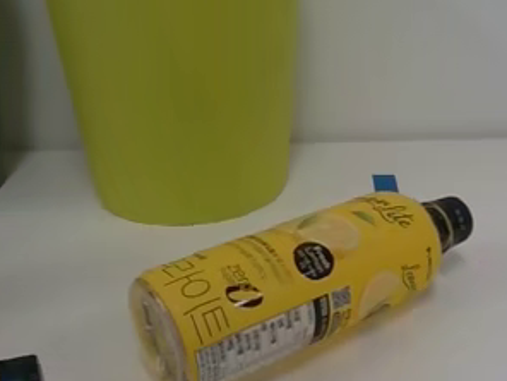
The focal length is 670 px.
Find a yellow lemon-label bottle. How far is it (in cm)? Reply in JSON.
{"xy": [199, 326], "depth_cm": 29.0}
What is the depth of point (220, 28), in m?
0.43
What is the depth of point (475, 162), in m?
0.59
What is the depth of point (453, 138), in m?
0.65
